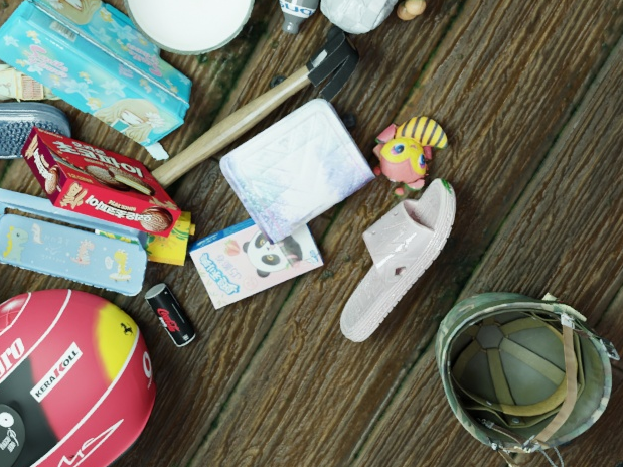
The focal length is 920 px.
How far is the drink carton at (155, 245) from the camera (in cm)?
117.2
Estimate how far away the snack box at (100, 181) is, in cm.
107.7
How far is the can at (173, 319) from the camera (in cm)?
120.3
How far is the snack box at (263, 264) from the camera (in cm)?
119.0
